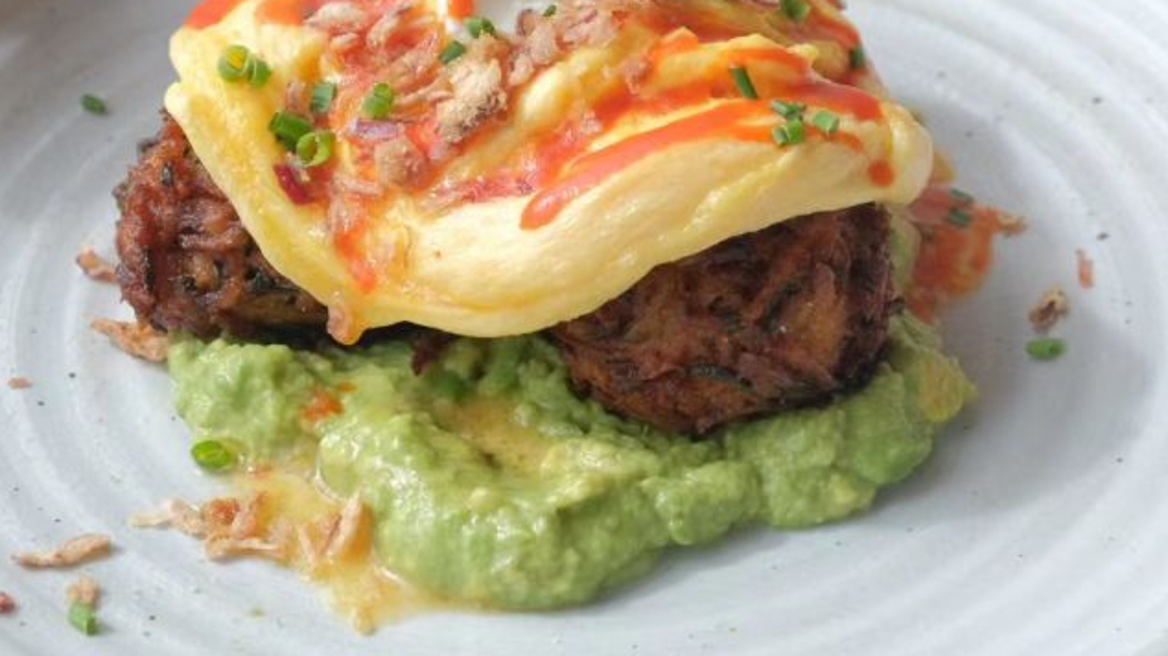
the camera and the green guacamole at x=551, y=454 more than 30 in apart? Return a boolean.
false
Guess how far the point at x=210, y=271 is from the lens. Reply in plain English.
The point at x=210, y=271 sits about 21.1 in away.
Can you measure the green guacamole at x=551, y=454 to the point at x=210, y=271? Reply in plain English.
About 2.5 in.
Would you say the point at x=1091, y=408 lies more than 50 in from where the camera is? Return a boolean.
false
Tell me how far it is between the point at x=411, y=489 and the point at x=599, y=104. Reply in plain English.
About 2.6 in.
